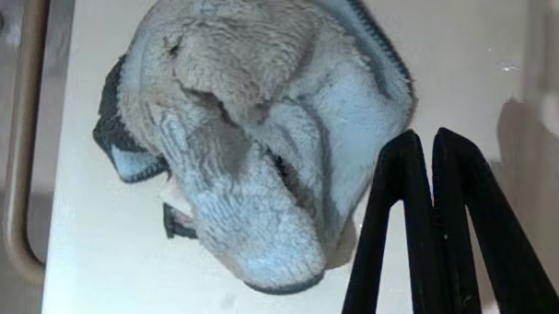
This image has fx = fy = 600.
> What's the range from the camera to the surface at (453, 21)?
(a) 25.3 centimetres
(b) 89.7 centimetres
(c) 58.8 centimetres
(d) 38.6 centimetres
a
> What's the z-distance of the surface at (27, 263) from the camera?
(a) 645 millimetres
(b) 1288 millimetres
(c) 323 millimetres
c
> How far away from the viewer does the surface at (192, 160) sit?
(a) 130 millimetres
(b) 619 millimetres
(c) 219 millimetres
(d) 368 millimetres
c
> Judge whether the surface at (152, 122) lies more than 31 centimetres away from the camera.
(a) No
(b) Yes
a
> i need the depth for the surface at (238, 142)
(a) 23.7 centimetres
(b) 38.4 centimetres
a
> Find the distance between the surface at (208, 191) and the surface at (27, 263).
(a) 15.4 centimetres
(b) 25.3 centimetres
a
